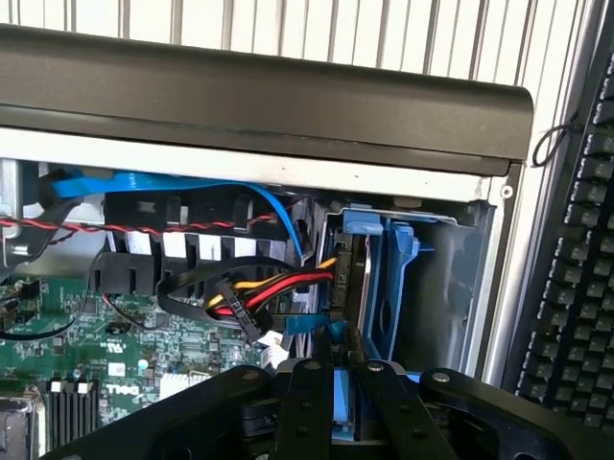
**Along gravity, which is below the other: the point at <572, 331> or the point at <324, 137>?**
The one that's lower is the point at <572, 331>.

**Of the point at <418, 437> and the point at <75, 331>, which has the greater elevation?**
Of the point at <418, 437> and the point at <75, 331>, the point at <418, 437> is higher.

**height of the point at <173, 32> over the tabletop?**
Relative to the tabletop, the height of the point at <173, 32> is 0 mm.

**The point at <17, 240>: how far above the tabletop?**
Relative to the tabletop, the height of the point at <17, 240> is 169 mm.

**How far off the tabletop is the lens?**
The camera is 325 mm above the tabletop.

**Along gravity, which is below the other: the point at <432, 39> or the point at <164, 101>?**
The one that's lower is the point at <432, 39>.

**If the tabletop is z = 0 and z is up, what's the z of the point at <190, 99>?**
The point at <190, 99> is 179 mm above the tabletop.

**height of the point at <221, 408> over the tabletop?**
Relative to the tabletop, the height of the point at <221, 408> is 245 mm.

